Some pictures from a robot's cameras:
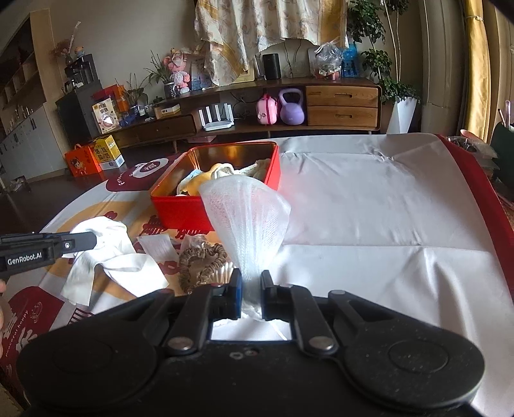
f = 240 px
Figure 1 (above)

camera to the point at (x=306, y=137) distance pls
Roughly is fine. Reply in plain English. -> Approximately 0.57 m.
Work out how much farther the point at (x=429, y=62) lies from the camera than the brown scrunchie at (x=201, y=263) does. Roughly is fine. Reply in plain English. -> Looks like 0.71 m.
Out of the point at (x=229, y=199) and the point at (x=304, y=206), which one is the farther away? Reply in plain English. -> The more distant is the point at (x=304, y=206).
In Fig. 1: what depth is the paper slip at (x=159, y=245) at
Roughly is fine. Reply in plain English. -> I'd estimate 0.30 m.
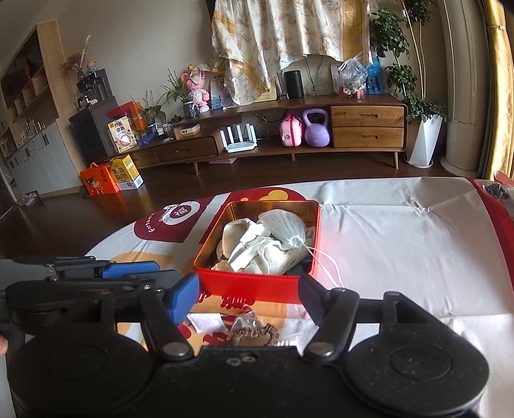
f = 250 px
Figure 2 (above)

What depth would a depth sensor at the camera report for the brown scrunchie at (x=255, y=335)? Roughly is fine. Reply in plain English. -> The depth is 0.28 m.
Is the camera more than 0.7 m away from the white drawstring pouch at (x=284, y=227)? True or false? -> false
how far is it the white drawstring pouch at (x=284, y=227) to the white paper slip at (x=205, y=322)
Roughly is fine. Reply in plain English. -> About 0.18 m apart.
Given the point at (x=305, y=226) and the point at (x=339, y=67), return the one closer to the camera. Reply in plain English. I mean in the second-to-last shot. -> The nearer one is the point at (x=305, y=226).
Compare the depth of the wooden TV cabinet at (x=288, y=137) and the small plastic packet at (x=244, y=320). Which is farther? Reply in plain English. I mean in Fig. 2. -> The wooden TV cabinet is more distant.
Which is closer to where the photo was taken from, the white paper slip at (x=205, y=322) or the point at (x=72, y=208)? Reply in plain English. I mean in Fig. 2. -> The white paper slip at (x=205, y=322) is closest.
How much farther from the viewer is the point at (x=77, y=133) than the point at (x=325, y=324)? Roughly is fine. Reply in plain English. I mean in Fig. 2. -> Roughly 1.87 m.
